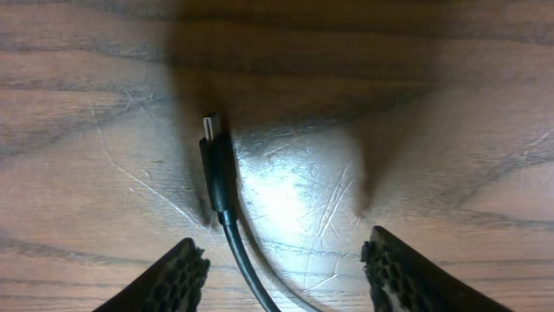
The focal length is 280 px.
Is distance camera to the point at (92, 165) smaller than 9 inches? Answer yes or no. Yes
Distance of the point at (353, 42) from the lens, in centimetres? 7.6 centimetres
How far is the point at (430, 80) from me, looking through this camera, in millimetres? 81 millimetres
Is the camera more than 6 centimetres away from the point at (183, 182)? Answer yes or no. Yes
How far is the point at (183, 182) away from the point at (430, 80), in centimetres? 8.4 centimetres
